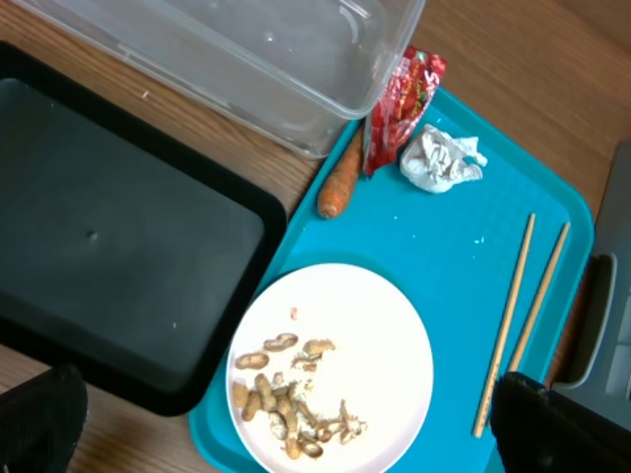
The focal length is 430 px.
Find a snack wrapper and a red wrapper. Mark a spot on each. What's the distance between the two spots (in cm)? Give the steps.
Snack wrapper: at (437, 168), depth ≈ 38.7 cm
Red wrapper: at (398, 111), depth ≈ 40.5 cm
Difference across the image ≈ 6.5 cm
Depth difference = 40.5 - 38.7 = 1.8 cm
Distance = √(difference across the image² + depth difference²) = √(6.5² + 1.8²) = 6.7 cm
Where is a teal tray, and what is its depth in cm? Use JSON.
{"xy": [437, 242], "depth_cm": 42.7}
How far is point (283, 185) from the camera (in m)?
0.394
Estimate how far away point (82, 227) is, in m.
0.340
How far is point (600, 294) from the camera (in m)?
0.451
